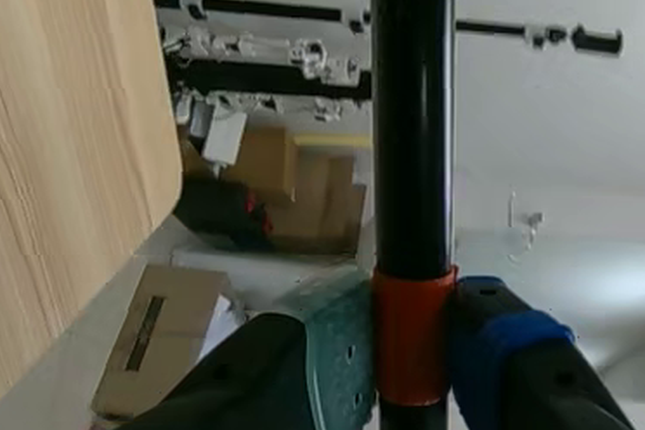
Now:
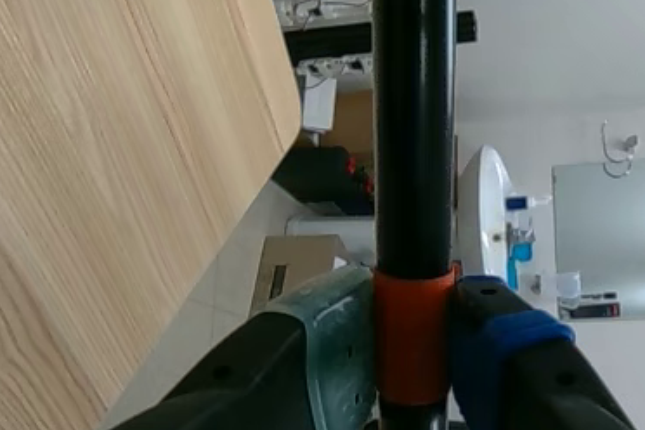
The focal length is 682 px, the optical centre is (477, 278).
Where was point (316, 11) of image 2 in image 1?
[234, 46]
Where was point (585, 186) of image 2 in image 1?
[485, 253]
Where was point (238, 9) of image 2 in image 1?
[120, 79]
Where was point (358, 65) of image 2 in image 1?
[271, 103]
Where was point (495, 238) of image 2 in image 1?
hidden
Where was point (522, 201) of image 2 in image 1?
hidden
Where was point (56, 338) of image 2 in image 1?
out of view
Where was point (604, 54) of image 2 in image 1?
[519, 131]
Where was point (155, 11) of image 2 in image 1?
[10, 85]
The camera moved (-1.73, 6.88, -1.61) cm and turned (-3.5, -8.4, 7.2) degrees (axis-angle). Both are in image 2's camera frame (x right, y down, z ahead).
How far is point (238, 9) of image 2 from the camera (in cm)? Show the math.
In image 1: (120, 79)
Lens distortion: small
With the camera's turn undone = (120, 79) rotated by (3.5, 8.4, -7.2) degrees = (211, 86)
Shift in y = 86 - 9 = 77 px
Pixels from centre = 86 - 278 = -192 px
Depth = (focal length × move down - pixels from centre × move ahead) / shift = (682 × 6.88 - (-192) × (-1.61)) / 77 = (4692.16 - 309.12) / 77 = 4383.04 / 77 = 56.9 cm
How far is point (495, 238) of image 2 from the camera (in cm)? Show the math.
In image 1: hidden, so can't triangulate
Depth ≈ 230.2 cm
